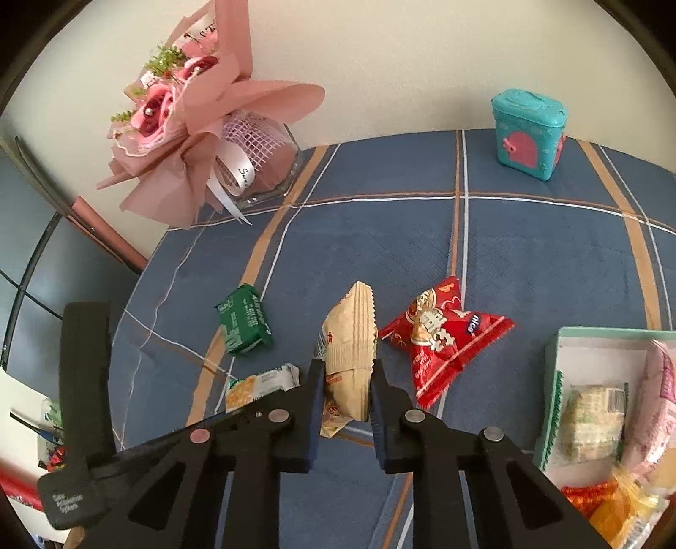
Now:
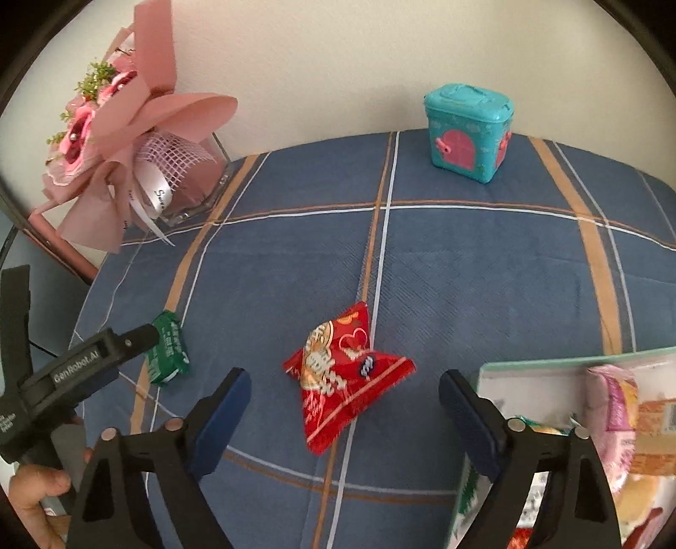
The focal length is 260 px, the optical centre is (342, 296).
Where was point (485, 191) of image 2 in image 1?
[546, 188]
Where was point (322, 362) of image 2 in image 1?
[435, 319]
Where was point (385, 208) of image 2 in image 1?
[464, 197]
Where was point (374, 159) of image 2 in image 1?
[446, 154]
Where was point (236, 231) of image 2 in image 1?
[317, 213]
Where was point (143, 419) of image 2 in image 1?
[210, 393]
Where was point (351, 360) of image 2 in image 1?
[461, 317]
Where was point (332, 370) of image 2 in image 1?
[442, 328]
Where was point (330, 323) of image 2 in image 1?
[432, 290]
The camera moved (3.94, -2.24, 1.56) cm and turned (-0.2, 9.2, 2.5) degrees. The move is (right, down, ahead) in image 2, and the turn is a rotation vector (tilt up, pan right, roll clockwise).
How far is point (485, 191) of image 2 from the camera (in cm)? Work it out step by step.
Match in image 1: (546, 188)
Lens distortion: too large to triangulate
Depth by eye ≈ 20.8 cm
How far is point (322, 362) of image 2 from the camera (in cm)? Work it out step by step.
Match in image 1: (435, 319)
Lens distortion: small
Corrected for the turn = (435, 319) rotated by (0.2, -9.2, -2.5) degrees = (391, 314)
Shift in x = 391 - 322 = 69 px
Pixels from centre = 391 - 342 = 49 px
Depth = (focal length · move right - pixels from centre · move ahead) / shift = (260 · 3.94 - 49 · 1.56) / 69 = (1024.4 - 76.44) / 69 = 947.96 / 69 = 13.7 cm
